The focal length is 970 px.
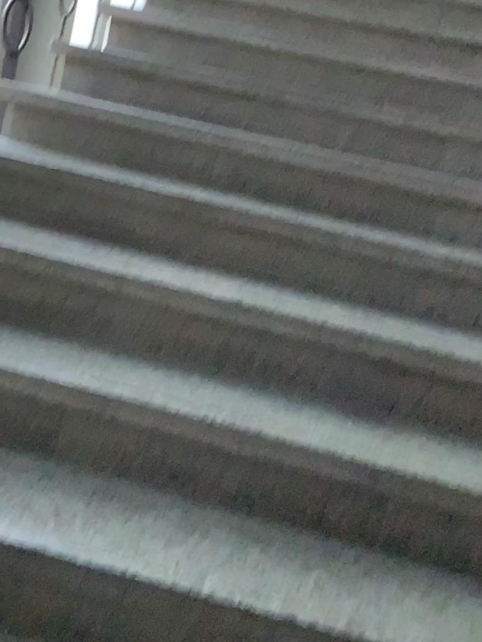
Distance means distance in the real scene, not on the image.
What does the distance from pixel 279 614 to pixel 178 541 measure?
0.24 metres

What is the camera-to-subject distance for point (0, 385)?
1793 mm

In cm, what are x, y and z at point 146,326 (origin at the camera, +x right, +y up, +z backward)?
(-20, -1, -208)

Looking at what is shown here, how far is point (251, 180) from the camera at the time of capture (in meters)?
2.57

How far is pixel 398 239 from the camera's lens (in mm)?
2381

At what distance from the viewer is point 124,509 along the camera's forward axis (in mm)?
1712

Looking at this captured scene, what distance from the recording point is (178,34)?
331 cm

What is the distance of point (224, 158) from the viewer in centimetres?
264

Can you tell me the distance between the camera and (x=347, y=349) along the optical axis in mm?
2035

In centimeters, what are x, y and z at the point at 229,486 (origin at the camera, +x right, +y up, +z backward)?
(-2, -30, -180)

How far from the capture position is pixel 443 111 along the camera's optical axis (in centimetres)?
293

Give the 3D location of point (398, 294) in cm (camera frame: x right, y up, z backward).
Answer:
(37, 6, -230)

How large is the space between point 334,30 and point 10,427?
2.10m

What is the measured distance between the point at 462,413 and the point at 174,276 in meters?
0.67

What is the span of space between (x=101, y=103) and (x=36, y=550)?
1.57 meters

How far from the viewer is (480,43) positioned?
331 centimetres
